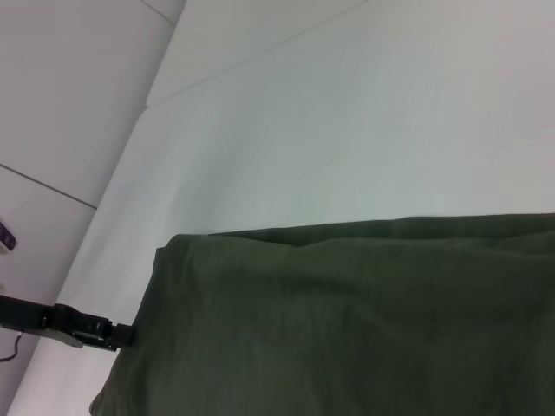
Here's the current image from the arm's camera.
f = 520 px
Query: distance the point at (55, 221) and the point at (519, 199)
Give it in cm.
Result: About 79.5 centimeters.
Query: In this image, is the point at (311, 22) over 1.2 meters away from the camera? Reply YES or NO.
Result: NO
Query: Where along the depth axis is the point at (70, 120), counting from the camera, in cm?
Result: The camera is 92.5 centimeters from the point at (70, 120).
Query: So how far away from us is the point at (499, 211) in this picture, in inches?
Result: 12.5 inches from the camera.
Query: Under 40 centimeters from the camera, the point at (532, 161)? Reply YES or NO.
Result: YES
